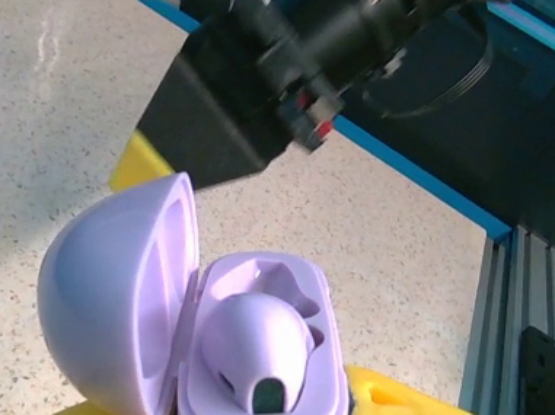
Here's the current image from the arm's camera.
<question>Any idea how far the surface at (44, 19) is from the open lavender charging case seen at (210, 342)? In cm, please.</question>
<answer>62.1</answer>
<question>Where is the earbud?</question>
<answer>The earbud is sitting in the open lavender case.</answer>
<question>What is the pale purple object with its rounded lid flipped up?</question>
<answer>An open earbud charging case</answer>
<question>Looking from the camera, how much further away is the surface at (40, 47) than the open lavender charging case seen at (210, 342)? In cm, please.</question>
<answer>48.2</answer>
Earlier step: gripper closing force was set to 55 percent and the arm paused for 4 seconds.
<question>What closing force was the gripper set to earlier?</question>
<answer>55 percent</answer>
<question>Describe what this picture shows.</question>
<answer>An open lavender case with an earbud in it is seen up close above a speckled pale surface, with a black and yellow robot part behind it and blue edging along the surface.</answer>
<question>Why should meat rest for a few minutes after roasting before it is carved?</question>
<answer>Resting helps the meat hold on to its juices, so less runs out when it is cut.</answer>
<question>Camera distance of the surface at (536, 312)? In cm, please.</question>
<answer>60.1</answer>
